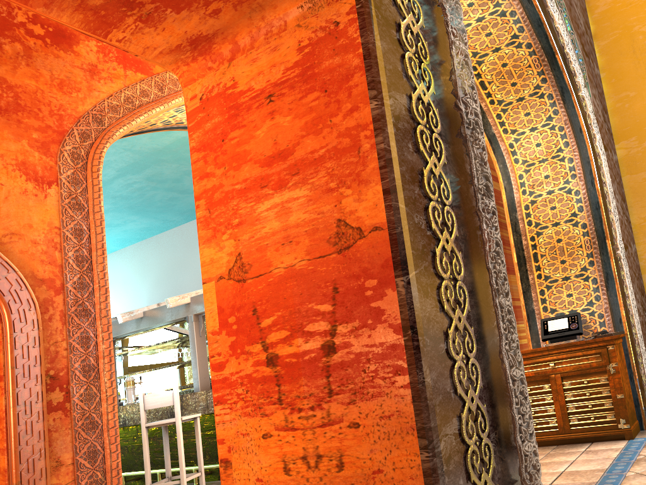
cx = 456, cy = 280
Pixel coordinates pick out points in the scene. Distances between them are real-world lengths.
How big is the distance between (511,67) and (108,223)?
7758 mm

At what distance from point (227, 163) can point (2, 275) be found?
230 centimetres

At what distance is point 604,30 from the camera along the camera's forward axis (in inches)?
321

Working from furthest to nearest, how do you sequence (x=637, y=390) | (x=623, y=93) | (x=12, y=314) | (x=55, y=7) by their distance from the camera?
(x=623, y=93) → (x=637, y=390) → (x=12, y=314) → (x=55, y=7)

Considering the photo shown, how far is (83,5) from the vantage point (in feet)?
6.93

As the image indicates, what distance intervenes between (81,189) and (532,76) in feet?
14.1

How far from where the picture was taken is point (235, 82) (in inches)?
97.7

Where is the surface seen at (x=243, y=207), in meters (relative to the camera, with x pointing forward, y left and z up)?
(2.42, 0.95, 0.33)

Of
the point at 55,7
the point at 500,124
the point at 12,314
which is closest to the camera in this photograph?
the point at 55,7

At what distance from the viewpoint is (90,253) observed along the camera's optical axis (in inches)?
162

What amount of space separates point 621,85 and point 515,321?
260 inches

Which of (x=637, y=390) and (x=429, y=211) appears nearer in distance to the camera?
(x=429, y=211)

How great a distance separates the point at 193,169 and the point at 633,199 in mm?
6567

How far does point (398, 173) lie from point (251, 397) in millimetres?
1151

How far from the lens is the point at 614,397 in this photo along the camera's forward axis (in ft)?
17.8

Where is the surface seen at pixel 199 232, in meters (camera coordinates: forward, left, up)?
(2.55, 1.20, 0.23)

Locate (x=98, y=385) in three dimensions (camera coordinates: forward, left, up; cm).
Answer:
(398, 261, -77)

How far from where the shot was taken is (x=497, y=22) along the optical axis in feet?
17.3

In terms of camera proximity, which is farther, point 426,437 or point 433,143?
point 433,143

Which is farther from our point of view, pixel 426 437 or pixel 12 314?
pixel 12 314

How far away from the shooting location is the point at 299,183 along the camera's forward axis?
227 centimetres

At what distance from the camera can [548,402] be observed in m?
5.76

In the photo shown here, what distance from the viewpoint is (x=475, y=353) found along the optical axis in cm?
234
